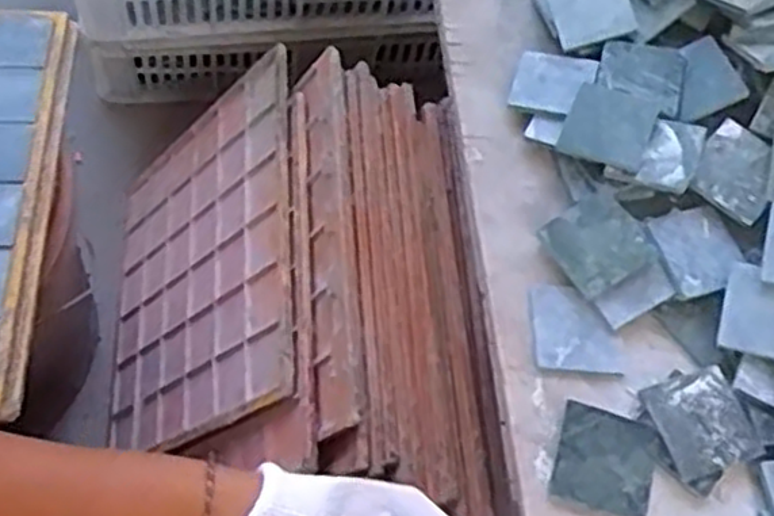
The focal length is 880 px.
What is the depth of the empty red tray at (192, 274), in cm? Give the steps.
Opposite edges: (283, 48), (113, 445)
Actual size: about 41.8 cm
Size in pixels = sqrt((283 - 113)^2 + (445 - 48)^2) = 432 px
Depth = focal length * actual size / size in pixels = 880 * 41.8 / 432 = 85.1 cm
